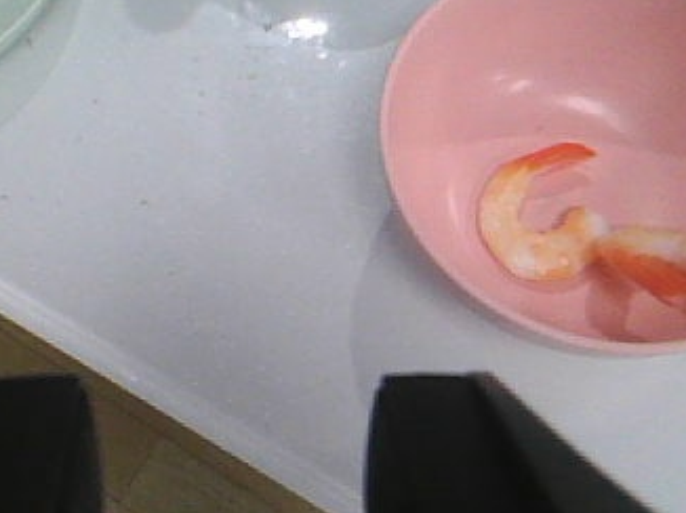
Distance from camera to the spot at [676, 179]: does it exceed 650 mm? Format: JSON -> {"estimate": false}
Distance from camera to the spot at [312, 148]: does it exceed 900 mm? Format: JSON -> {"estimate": false}
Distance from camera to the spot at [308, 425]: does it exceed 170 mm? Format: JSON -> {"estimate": true}
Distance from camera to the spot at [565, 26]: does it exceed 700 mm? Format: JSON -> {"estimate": false}
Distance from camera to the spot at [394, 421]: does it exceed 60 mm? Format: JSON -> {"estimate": true}
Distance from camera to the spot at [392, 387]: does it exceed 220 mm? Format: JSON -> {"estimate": false}
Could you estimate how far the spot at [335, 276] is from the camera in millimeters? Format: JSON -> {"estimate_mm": 366}
